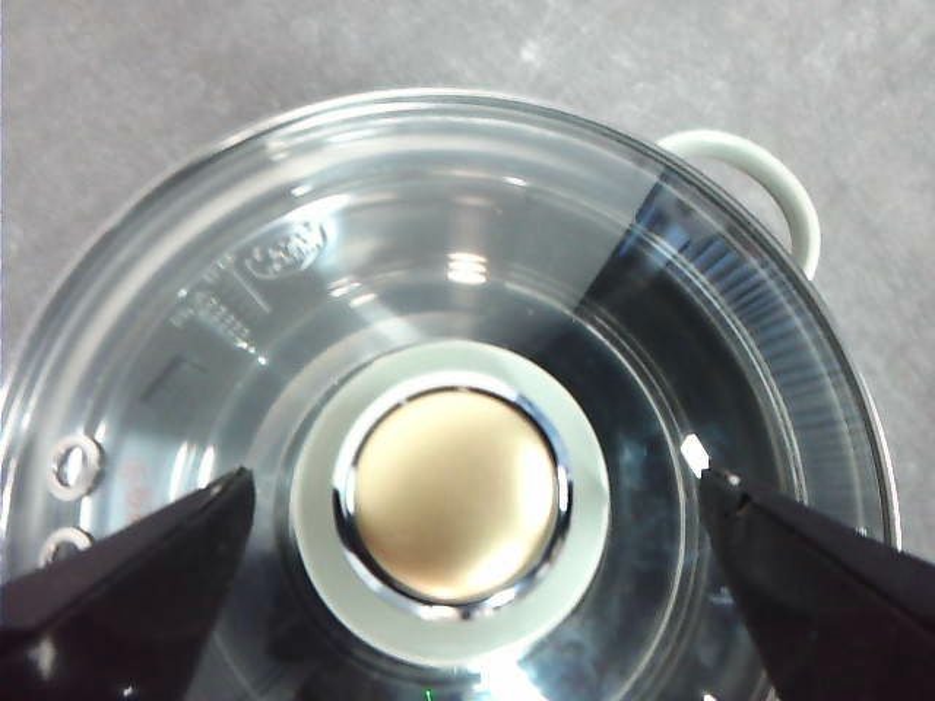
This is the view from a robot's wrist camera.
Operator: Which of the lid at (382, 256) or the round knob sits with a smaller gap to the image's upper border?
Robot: the lid
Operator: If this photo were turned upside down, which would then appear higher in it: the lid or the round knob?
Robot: the round knob
